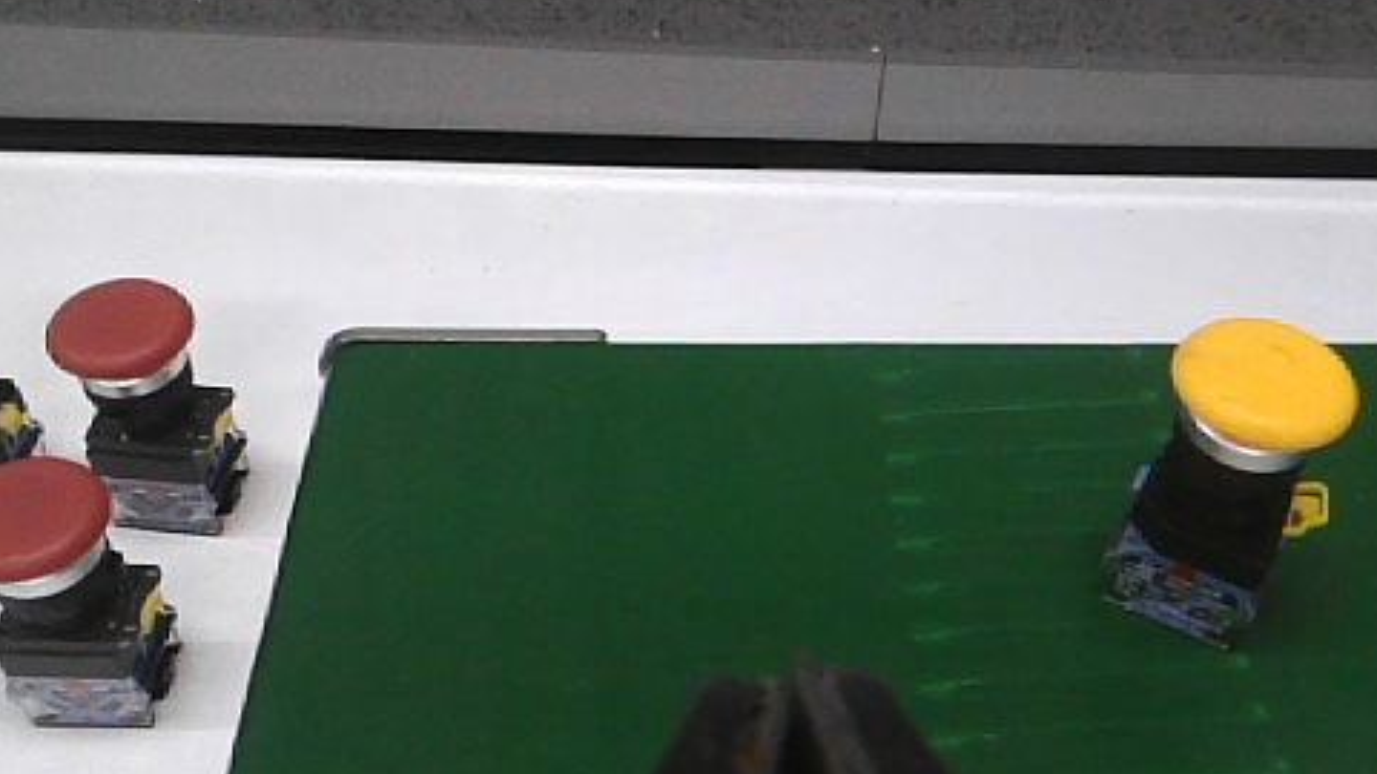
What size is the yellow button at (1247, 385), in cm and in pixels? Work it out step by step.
Actual size ≈ 3.9 cm
Endpoints: (1174, 385), (1355, 385)
Size in pixels = 1355 - 1174 = 181 px
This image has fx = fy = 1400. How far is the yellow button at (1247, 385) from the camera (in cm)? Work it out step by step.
Distance from the camera = focal length * actual size / size in pixels = 1400 * 3.9 / 181 = 30.2 cm
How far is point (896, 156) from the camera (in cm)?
58.5
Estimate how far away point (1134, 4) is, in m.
0.528
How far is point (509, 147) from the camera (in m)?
0.578
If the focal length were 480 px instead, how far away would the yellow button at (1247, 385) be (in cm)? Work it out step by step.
Distance from the camera = focal length * actual size / size in pixels = 480 * 3.9 / 181 = 10.3 cm
